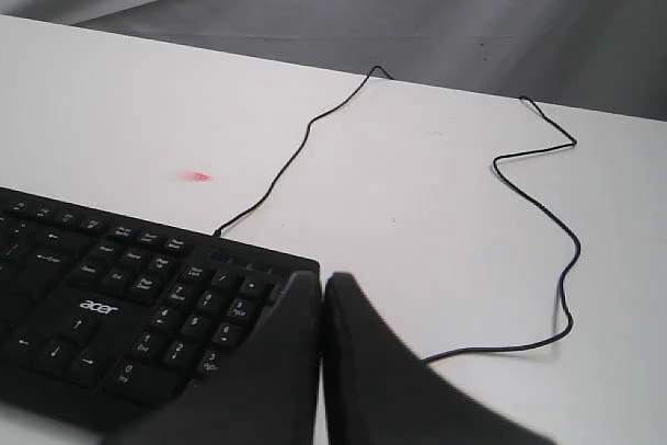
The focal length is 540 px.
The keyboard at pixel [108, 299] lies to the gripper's left.
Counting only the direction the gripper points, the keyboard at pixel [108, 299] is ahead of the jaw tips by 7.0 inches.
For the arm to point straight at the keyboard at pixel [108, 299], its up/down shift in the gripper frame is 3.9 inches down.
